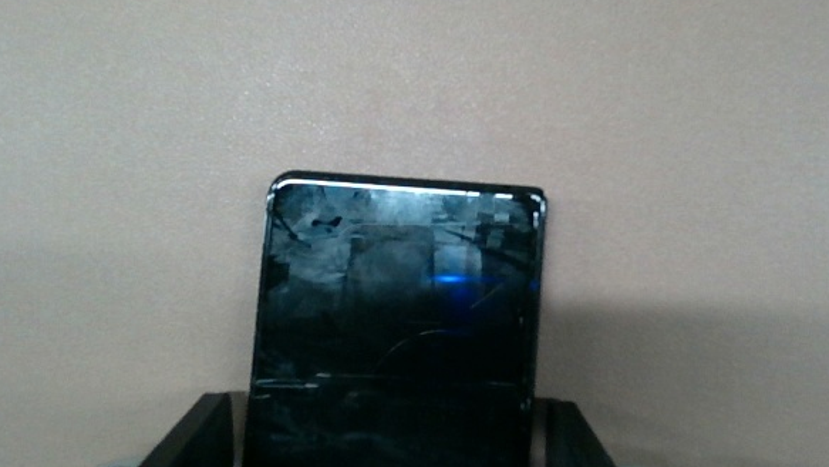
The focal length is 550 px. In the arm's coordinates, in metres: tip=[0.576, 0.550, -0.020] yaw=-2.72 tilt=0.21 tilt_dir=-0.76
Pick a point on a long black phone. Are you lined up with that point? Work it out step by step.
Long black phone: at (400, 353)
Where the gripper would land: (393, 412)
Offset right in the image: about 0.005 m
Offset up in the image: about 0.022 m
Image right, in the arm's axes = (cos(yaw), sin(yaw)) = (cos(-2.72), sin(-2.72)) = (-0.912, -0.409)
Image up, in the arm's axes = (-sin(yaw), cos(yaw)) = (0.409, -0.912)
Move = offset right * image right + offset up * image up = 0.005 * (-0.912, -0.409) + 0.022 * (0.409, -0.912) = (0.004, -0.022) m
New position = tip + move = (0.576, 0.550) + (0.004, -0.022) = (0.580, 0.528) m
Distance to move = sqrt(0.004^2 + (-0.022)^2) = 0.022 m
Lined up (within 0.02 m)? 0.022 >= 0.02, so no
